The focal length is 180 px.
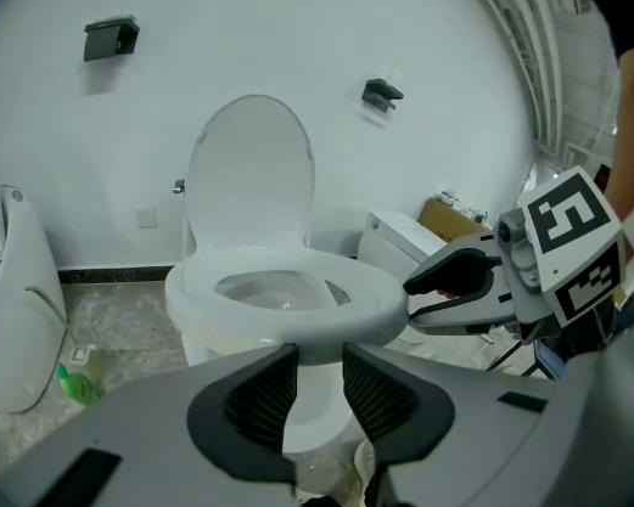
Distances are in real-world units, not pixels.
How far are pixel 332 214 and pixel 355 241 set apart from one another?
0.30 m

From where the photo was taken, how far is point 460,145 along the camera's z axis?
1.10 meters

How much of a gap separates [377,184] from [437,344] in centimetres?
99.6

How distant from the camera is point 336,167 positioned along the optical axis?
0.85 meters

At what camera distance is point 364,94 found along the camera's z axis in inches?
26.79

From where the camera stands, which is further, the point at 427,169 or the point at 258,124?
the point at 427,169

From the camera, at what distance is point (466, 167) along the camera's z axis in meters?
1.28

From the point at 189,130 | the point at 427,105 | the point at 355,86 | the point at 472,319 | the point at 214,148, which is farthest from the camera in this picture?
the point at 427,105

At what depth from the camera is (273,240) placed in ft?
1.76

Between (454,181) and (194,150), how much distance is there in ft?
5.89

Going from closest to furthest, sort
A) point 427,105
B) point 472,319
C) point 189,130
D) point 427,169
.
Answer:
point 472,319, point 189,130, point 427,105, point 427,169

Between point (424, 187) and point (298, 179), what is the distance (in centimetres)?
111.7

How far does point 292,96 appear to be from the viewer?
59.6cm

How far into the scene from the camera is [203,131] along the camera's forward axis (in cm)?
34.4

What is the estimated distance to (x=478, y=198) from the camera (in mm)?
1684

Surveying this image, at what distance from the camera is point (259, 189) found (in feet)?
1.53

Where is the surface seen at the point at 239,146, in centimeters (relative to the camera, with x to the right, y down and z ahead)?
(-19.3, -26.6, 39.9)

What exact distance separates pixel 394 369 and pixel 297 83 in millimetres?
885

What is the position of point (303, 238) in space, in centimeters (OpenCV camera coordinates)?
(-4.3, -4.7, 58.6)

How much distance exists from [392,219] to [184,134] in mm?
1003

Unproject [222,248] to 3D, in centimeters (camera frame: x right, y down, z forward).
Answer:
(-25.7, -1.3, 46.6)

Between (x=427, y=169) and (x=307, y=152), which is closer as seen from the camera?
(x=307, y=152)

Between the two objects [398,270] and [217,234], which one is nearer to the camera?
[217,234]
